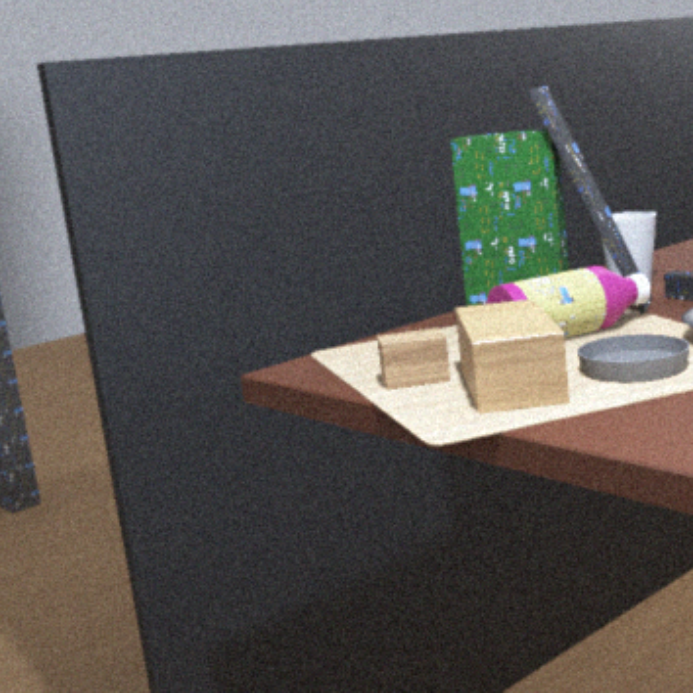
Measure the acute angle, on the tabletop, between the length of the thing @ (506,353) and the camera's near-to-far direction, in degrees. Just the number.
2
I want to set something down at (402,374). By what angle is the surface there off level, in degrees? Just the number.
90
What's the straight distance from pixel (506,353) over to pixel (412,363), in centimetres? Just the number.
12.7
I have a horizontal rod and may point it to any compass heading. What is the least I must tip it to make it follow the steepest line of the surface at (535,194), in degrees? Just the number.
90
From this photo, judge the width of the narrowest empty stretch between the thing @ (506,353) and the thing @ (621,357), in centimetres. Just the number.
2.5
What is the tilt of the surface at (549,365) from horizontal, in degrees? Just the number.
90
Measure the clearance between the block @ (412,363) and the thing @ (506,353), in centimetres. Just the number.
1.3
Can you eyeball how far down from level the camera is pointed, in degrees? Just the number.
13
